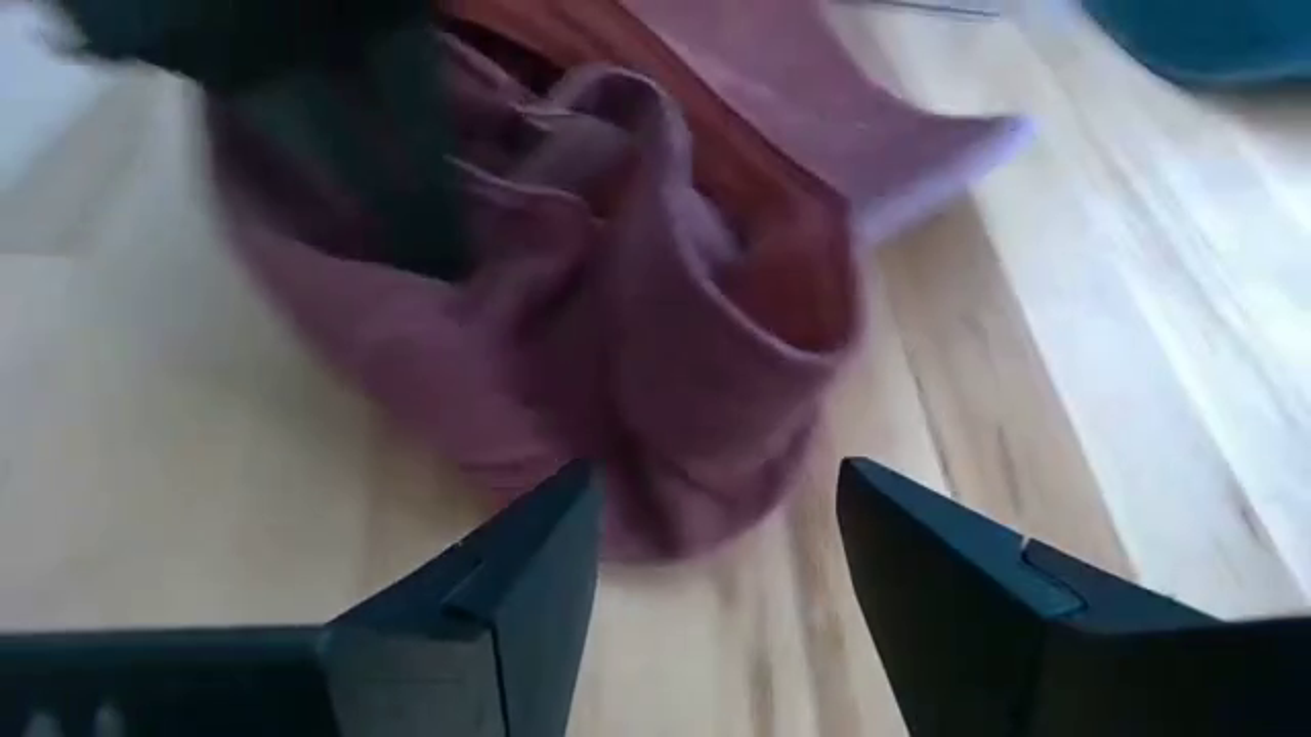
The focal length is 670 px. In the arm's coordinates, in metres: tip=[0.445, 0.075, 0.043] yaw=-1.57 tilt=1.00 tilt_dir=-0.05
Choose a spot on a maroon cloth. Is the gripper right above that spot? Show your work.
Maroon cloth: at (636, 347)
Spot straight below the gripper: (698, 579)
Gap right in the picture ≈ -0.017 m
Gap up in the picture ≈ 0.042 m
Picture right, in the arm's axes = (cos(yaw), sin(yaw)) = (cos(-1.57), sin(-1.57)) = (0.001, -1.000)
Picture up, in the arm's axes = (-sin(yaw), cos(yaw)) = (1.000, 0.001)
Move = gap right × picture right + gap up × picture up = -0.017 × (0.001, -1.000) + 0.042 × (1.000, 0.001) = (0.042, 0.017) m
Target = tip + move = (0.445, 0.075) + (0.042, 0.017) = (0.487, 0.092) m
Distance to move = √(0.042² + 0.017²) = 0.045 m
Lined up (within 0.02 m)? 0.045 ≥ 0.02, so no
